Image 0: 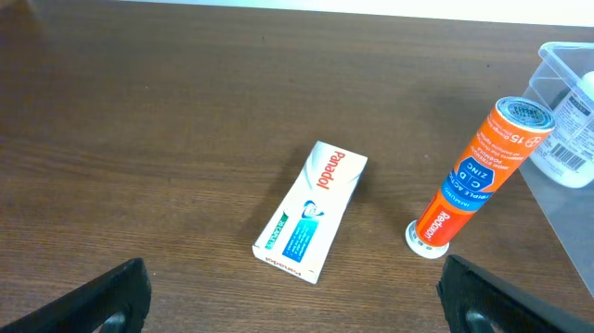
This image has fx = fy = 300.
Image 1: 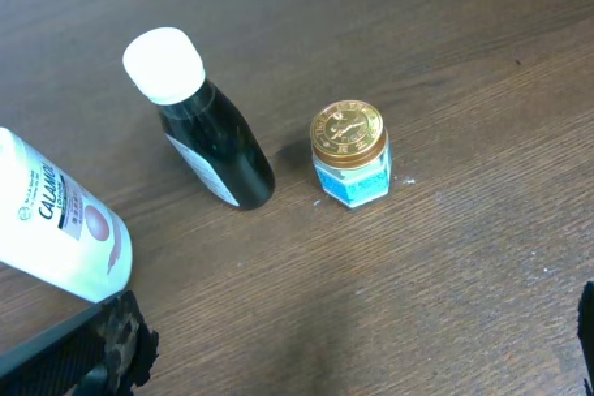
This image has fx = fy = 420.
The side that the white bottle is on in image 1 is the left.
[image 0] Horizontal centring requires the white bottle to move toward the left.
